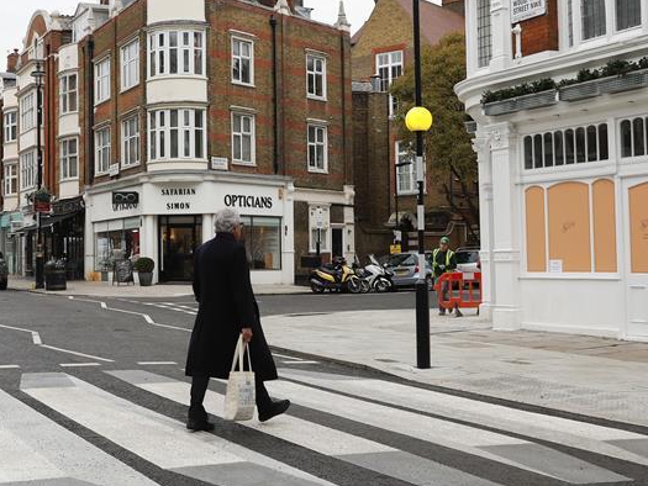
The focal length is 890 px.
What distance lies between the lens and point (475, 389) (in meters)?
9.96

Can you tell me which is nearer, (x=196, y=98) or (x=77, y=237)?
(x=196, y=98)

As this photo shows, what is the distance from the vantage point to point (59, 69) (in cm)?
4416

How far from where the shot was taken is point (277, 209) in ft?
126

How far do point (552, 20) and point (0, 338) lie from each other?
10875 millimetres

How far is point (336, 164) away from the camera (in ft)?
138

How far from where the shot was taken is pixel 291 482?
5.69 meters

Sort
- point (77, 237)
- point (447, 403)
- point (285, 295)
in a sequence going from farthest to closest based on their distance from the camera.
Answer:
point (77, 237) > point (285, 295) > point (447, 403)

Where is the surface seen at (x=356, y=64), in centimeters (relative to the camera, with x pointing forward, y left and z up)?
(5243, -186, 1044)

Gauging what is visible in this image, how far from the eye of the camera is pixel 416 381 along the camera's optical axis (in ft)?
34.5

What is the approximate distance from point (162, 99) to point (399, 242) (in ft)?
50.6

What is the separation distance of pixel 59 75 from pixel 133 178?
36.6 ft

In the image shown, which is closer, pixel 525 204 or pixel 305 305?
pixel 525 204

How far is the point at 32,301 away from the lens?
79.6ft

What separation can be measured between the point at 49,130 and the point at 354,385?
133 feet

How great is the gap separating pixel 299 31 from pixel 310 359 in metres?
29.7

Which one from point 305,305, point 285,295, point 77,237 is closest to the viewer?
point 305,305

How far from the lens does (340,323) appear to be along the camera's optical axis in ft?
59.9

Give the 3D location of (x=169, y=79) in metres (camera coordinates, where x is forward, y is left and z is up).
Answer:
(35.82, 6.26, 6.64)

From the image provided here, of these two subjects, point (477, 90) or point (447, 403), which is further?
point (477, 90)

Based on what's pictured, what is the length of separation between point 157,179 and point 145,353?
23.7m

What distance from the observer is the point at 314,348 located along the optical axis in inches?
536

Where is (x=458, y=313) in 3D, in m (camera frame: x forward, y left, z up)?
(20.13, -2.96, -1.56)
